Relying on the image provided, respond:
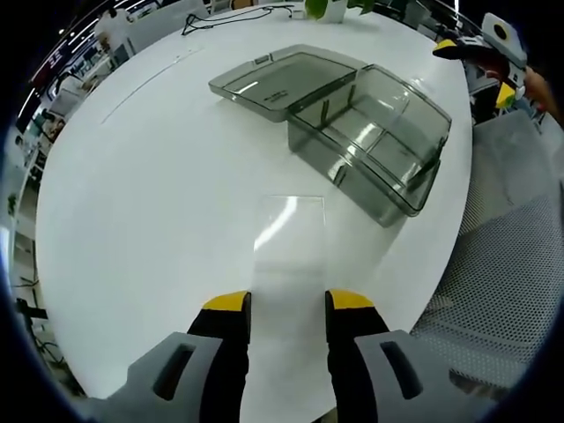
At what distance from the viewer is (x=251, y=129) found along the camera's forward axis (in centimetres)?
17.0

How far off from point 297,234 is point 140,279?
0.486 feet

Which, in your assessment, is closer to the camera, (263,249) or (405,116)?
(263,249)

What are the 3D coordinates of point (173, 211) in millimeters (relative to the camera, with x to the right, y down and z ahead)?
(-99, 1, 142)

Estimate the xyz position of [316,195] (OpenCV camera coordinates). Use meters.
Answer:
(0.025, -0.012, 0.147)

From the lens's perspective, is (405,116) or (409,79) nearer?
(405,116)

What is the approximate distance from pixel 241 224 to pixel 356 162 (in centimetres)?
9.3

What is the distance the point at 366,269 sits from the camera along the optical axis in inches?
5.01

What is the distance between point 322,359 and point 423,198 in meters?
0.135

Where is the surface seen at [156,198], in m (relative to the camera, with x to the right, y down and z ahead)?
(-0.124, -0.011, 0.147)

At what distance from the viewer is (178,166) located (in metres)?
0.158

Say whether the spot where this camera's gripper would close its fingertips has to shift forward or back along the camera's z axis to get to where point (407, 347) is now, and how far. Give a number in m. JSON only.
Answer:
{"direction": "back", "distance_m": 0.073}

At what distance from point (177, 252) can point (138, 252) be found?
4.8 centimetres

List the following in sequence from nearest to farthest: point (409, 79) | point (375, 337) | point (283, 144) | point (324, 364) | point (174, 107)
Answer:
point (375, 337) < point (324, 364) < point (283, 144) < point (174, 107) < point (409, 79)

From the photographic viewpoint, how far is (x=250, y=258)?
0.131 metres

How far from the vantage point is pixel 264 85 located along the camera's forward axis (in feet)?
0.530

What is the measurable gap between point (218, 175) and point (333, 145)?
0.100 m

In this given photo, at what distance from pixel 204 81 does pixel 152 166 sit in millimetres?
157

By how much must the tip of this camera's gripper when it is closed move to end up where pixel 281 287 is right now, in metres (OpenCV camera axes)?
(-0.007, -0.004, 0.008)

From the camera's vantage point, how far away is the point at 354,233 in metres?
0.136

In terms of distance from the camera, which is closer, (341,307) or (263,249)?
(341,307)

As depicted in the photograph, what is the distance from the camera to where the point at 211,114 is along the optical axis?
7.13 inches

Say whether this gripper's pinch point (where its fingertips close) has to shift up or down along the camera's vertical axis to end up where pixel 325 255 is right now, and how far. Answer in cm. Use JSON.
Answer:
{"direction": "up", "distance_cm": 2.6}

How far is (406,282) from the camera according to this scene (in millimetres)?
122

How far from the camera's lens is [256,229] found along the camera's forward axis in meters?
0.138

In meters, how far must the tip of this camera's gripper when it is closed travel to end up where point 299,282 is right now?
0.013

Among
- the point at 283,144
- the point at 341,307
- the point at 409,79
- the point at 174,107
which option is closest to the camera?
the point at 341,307
